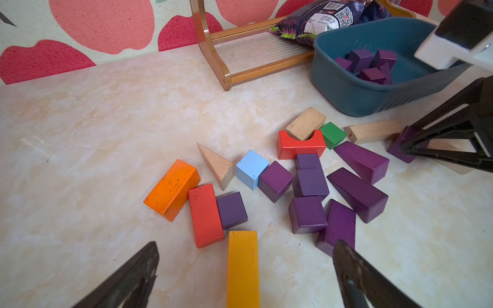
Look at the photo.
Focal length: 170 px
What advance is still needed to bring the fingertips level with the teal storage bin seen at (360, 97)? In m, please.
The axial distance from the jaws to the teal storage bin seen at (360, 97) is 0.195m.
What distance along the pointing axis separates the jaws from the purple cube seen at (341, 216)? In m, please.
Projected onto the approach axis, the distance from the fingertips to the purple cube seen at (341, 216) comes to 0.076m.
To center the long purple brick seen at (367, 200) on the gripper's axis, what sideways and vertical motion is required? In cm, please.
The in-plane displacement from the gripper axis to the long purple brick seen at (367, 200) amounts to 13.8cm right and 4.5cm down.
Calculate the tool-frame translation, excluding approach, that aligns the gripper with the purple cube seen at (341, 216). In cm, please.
The alignment correction needed for the purple cube seen at (341, 216) in the end effector's frame is 10.8cm right and 5.8cm down.
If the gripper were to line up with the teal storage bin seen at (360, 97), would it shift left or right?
The teal storage bin seen at (360, 97) is positioned to the gripper's right.
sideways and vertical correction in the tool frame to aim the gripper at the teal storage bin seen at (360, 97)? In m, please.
The alignment correction needed for the teal storage bin seen at (360, 97) in the gripper frame is 0.171m right and 0.038m up.
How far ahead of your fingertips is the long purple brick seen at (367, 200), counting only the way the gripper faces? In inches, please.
Along where the gripper points, the separation between its tips and the long purple brick seen at (367, 200) is 3.4in.
